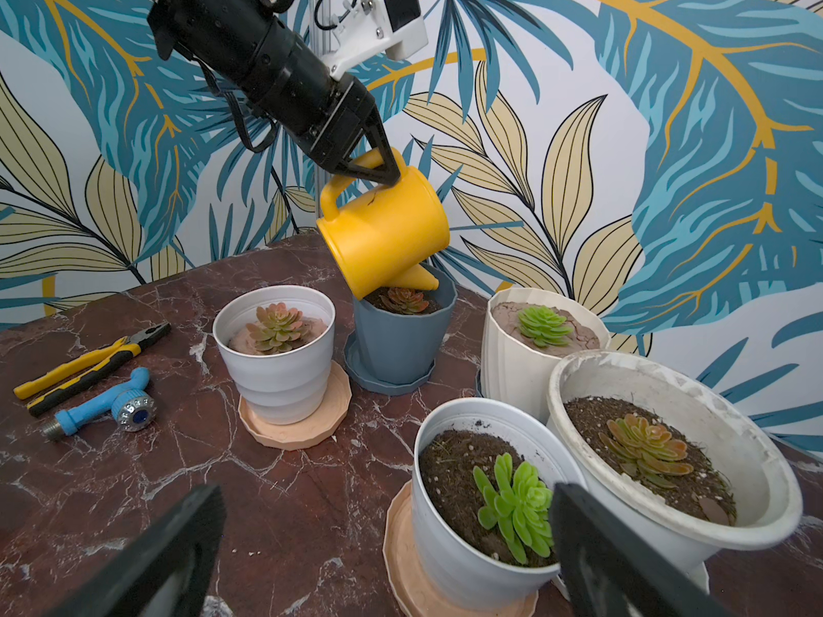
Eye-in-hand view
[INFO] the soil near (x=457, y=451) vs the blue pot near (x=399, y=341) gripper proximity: The soil
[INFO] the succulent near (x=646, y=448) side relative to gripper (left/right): Right
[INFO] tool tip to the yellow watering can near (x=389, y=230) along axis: 25.6 centimetres
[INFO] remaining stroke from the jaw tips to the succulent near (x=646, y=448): 12.9 centimetres
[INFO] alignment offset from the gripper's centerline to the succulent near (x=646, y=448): 19.7 centimetres right and 12.2 centimetres down
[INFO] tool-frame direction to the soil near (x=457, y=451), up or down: Down
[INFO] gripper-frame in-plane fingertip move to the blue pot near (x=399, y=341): 1.2 centimetres right and 10.8 centimetres down
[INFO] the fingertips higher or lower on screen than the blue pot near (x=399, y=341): Lower
